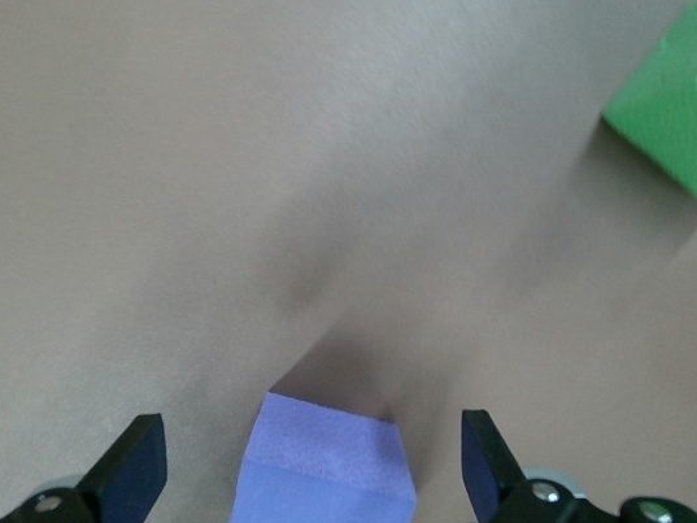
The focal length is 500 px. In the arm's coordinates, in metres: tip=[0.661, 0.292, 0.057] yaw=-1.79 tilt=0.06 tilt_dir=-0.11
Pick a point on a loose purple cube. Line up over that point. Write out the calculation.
Loose purple cube: pixel (321, 489)
Where the gripper would land: (322, 366)
Error right in the picture: about 0.003 m
Error up in the picture: about -0.025 m
Picture right, in the arm's axes = (cos(yaw), sin(yaw)) = (cos(-1.79), sin(-1.79)) = (-0.217, -0.976)
Picture up, in the arm's axes = (-sin(yaw), cos(yaw)) = (0.976, -0.217)
Move = error right * picture right + error up * picture up = 0.003 * (-0.217, -0.976) + (-0.025) * (0.976, -0.217) = (-0.025, 0.002) m
Goal = tip + move = (0.661, 0.292) + (-0.025, 0.002) = (0.636, 0.294) m
Distance to move = sqrt((-0.025)^2 + 0.002^2) = 0.025 m
Lined up before moving (within 0.02 m)? 0.025 >= 0.02, so no
